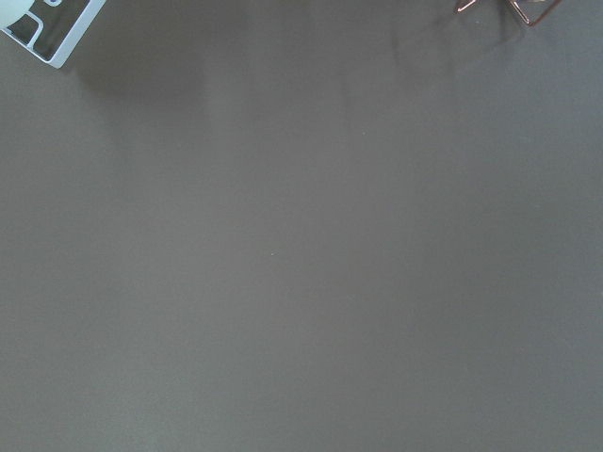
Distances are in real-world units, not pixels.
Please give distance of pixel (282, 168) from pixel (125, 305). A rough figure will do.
181 millimeters
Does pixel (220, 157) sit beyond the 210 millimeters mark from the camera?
yes
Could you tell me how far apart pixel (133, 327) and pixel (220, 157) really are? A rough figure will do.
166 millimeters
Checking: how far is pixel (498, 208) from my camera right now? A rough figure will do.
351 millimeters
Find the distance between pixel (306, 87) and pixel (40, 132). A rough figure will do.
238 millimeters
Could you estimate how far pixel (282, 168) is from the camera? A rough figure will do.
366 millimeters
